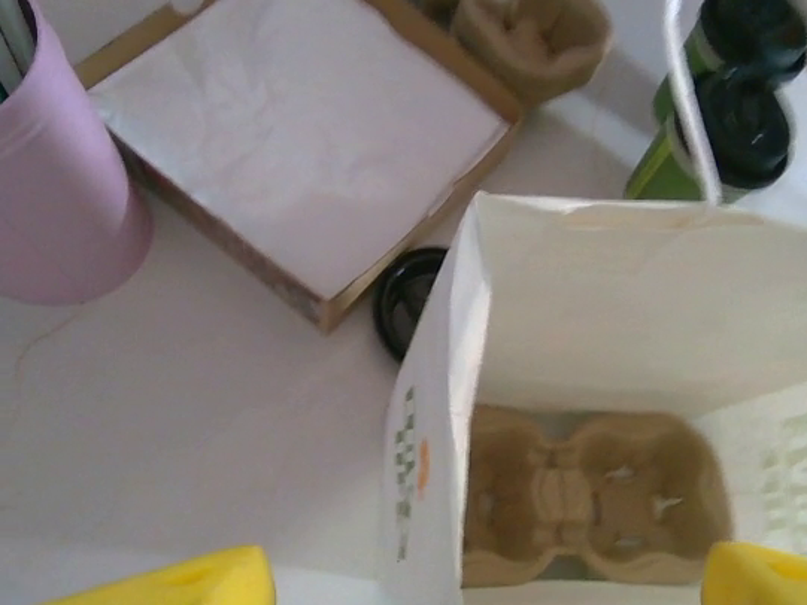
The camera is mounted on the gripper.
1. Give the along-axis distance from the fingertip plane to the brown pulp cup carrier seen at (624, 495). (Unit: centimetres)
25.0cm
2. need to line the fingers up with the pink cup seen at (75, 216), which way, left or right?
left
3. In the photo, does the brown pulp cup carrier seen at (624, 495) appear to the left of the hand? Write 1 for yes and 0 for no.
0
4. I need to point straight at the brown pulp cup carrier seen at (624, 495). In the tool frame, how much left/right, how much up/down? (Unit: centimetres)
9.6cm to the right, then 18.5cm down
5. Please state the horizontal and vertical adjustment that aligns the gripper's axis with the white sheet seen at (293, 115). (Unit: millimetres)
130mm to the left, then 48mm up
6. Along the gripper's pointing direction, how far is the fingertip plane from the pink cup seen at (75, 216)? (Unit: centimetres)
23.3cm
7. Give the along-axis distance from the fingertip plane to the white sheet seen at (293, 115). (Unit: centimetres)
35.7cm
